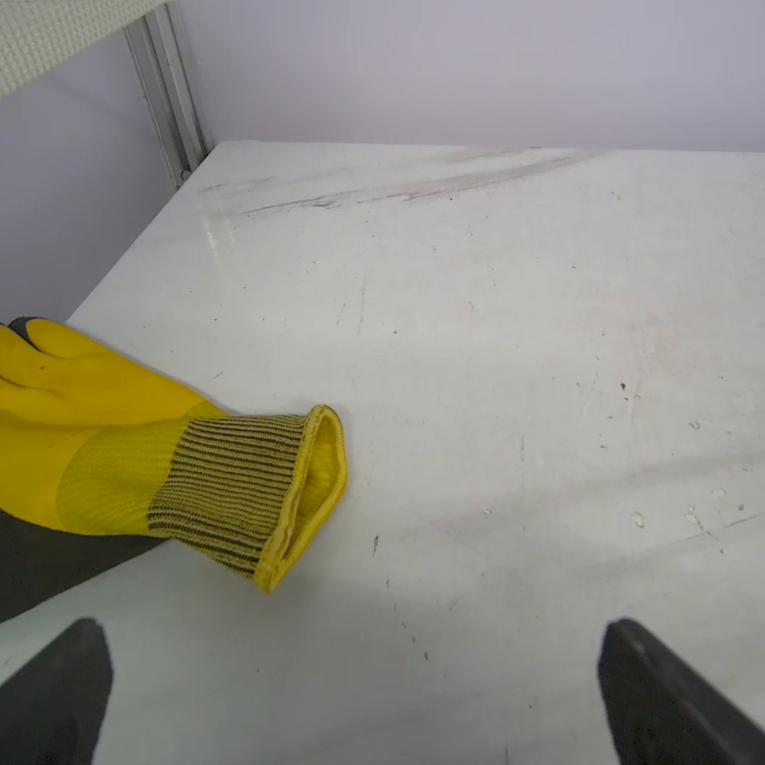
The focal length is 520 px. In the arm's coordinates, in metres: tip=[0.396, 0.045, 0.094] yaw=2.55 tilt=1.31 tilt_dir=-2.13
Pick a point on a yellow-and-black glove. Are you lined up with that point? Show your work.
Yellow-and-black glove: pixel (49, 459)
Where the gripper would land if lowered vertically: (393, 759)
Offset right in the image ≈ -0.129 m
Offset up in the image ≈ 0.088 m
Image right, in the arm's axes = (cos(yaw), sin(yaw)) = (cos(2.55), sin(2.55)) = (-0.830, 0.558)
Image up, in the arm's axes = (-sin(yaw), cos(yaw)) = (-0.558, -0.830)
Move = offset right × image right + offset up × image up = -0.129 × (-0.830, 0.558) + 0.088 × (-0.558, -0.830) = (0.058, -0.145) m
Target = tip + move = (0.396, 0.045) + (0.058, -0.145) = (0.454, -0.100) m
Distance to move = √(0.058² + (-0.145)²) = 0.156 m
Lined up (within 0.02 m)? 0.156 ≥ 0.02, so no
